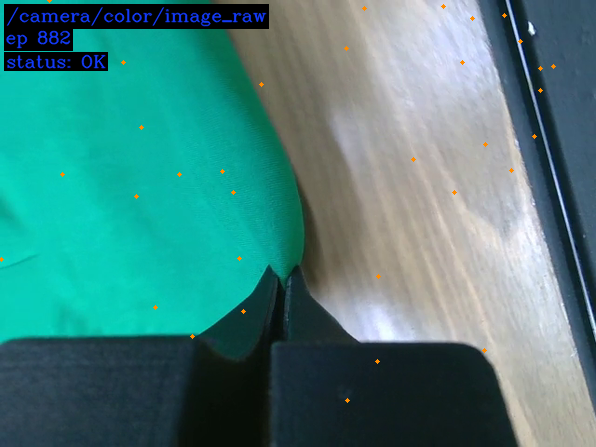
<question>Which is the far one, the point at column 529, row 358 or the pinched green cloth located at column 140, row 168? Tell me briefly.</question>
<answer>Probably the pinched green cloth located at column 140, row 168.</answer>
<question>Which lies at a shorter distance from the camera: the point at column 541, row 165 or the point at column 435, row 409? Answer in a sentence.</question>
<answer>The nearer one is the point at column 435, row 409.</answer>
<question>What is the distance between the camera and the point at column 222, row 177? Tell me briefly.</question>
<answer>About 18.4 cm.</answer>
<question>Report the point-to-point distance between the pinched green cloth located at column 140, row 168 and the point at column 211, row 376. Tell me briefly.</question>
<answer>Straight line: 19.1 cm.</answer>
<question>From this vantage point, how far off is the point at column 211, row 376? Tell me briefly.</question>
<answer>4.2 cm or so.</answer>
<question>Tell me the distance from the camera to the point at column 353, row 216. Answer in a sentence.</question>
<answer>It's about 18.5 cm away.</answer>
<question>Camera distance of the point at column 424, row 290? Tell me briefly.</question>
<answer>Roughly 18.0 cm from the viewpoint.</answer>
